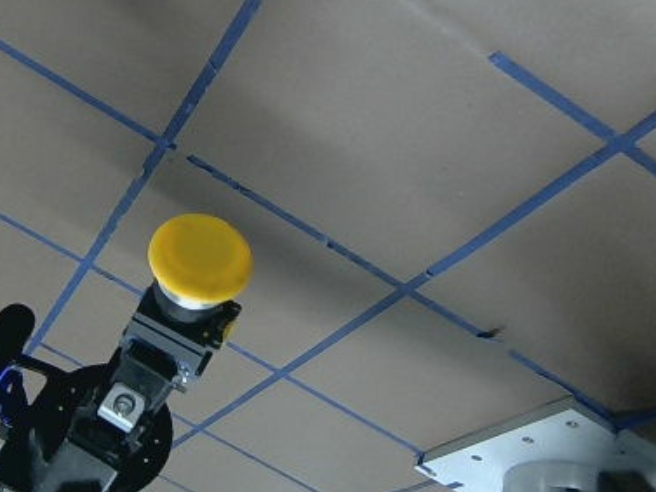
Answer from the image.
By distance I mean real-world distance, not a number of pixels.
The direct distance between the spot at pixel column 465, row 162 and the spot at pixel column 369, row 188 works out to 8.1 centimeters.
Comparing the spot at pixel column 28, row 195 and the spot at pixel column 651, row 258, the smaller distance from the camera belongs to the spot at pixel column 651, row 258.
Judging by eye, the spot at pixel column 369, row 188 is 61.5 centimeters from the camera.
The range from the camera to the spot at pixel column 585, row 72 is 48.3 centimeters.
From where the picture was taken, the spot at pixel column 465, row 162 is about 56.7 centimeters away.
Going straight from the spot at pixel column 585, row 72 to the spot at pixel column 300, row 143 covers 20.8 centimeters.
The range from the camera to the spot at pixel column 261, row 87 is 56.4 centimeters.
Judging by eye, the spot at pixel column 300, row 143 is 59.6 centimeters from the camera.
